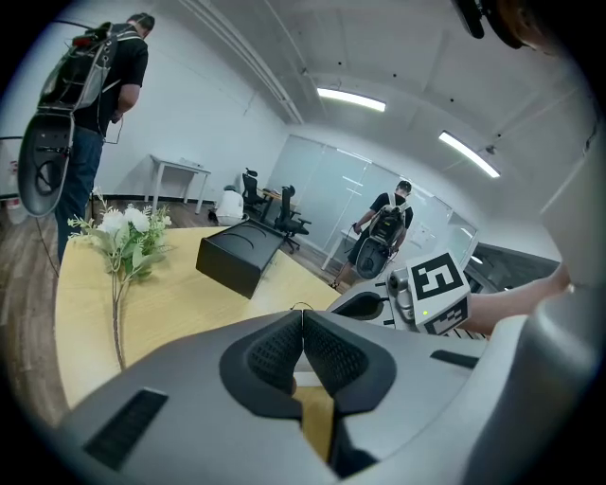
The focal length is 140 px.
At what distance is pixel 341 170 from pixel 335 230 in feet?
4.74

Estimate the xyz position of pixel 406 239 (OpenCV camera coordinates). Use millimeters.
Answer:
(2380, 0, 2819)

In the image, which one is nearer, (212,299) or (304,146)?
(212,299)

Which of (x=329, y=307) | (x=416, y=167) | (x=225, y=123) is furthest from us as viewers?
(x=416, y=167)

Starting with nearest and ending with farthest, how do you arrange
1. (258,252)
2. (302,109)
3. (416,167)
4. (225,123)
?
1. (258,252)
2. (225,123)
3. (416,167)
4. (302,109)

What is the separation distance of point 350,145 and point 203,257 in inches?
151.81

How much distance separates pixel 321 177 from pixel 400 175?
6.075ft

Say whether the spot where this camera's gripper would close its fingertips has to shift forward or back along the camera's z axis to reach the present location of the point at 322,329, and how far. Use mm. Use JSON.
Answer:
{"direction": "back", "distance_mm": 28}

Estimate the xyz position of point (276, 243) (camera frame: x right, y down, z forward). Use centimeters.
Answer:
(-7.6, 1.5, 43.6)

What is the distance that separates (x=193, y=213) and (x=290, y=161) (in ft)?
8.82

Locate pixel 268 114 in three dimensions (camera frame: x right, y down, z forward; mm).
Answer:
(-788, -2983, 2721)

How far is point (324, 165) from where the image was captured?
10.740 feet

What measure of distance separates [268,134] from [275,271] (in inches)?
153.41

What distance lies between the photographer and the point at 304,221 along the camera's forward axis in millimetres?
2496

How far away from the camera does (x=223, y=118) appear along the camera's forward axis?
2033 millimetres

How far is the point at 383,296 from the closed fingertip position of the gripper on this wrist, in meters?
0.14

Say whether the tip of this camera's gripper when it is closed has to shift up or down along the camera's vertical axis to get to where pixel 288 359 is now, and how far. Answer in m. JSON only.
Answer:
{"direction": "down", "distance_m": 0.028}

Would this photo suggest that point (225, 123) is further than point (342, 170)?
No

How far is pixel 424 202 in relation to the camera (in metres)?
2.60

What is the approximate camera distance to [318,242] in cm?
352.4

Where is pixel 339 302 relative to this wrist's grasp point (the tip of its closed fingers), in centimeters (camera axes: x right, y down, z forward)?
(5.2, 4.7, 10.1)

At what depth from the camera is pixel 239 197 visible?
2255 millimetres

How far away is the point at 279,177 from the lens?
370.7 centimetres

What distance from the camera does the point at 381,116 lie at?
2555mm

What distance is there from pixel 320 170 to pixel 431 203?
107.66 inches

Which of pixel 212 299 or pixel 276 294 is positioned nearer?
pixel 212 299

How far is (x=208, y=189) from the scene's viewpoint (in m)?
2.65
